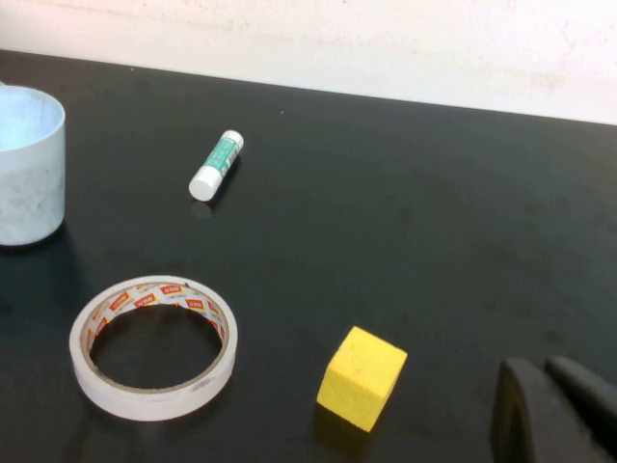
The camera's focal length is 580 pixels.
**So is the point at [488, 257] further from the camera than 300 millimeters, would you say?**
Yes

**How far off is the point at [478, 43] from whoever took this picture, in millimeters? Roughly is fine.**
632

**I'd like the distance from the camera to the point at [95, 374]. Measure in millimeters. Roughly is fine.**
300

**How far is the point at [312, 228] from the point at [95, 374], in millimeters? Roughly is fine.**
202

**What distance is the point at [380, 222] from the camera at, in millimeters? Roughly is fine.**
468

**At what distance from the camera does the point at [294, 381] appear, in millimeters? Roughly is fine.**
338

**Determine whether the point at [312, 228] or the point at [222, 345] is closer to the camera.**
point at [222, 345]

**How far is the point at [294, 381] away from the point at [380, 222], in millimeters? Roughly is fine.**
175

